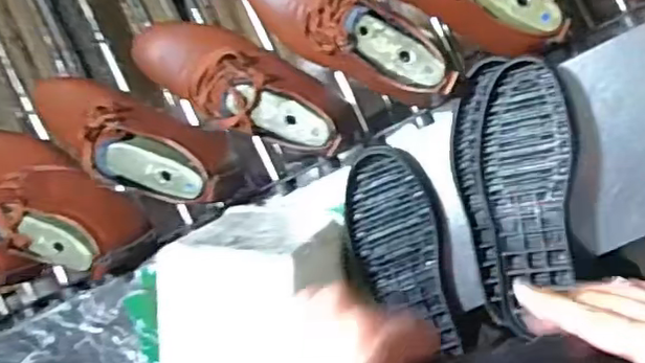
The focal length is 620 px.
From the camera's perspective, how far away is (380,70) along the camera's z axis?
0.633 metres

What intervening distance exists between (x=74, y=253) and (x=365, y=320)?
0.595m

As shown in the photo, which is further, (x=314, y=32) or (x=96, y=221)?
(x=96, y=221)

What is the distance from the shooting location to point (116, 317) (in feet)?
2.850

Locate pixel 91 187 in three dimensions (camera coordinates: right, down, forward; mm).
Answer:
(-268, 5, 811)

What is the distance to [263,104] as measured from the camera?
67.1 centimetres

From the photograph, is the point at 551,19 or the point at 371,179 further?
the point at 371,179

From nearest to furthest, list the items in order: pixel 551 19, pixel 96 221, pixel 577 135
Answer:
pixel 551 19 → pixel 577 135 → pixel 96 221

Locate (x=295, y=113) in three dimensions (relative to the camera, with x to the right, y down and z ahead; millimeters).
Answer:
(-25, -73, 669)

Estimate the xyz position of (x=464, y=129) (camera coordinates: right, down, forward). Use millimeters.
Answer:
(156, -57, 660)

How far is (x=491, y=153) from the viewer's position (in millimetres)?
636

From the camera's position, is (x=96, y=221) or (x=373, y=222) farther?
(x=96, y=221)

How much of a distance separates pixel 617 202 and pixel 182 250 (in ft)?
1.454

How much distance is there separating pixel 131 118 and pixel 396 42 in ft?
1.183

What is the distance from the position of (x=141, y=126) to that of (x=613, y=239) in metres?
0.564

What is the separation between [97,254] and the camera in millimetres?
797

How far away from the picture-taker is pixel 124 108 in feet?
2.670

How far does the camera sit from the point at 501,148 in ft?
2.070

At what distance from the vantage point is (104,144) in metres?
0.734

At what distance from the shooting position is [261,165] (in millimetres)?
805

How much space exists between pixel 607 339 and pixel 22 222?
2.174ft

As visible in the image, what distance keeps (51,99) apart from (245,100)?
33.1cm

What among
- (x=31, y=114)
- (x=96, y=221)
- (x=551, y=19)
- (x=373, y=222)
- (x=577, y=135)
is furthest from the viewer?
(x=31, y=114)
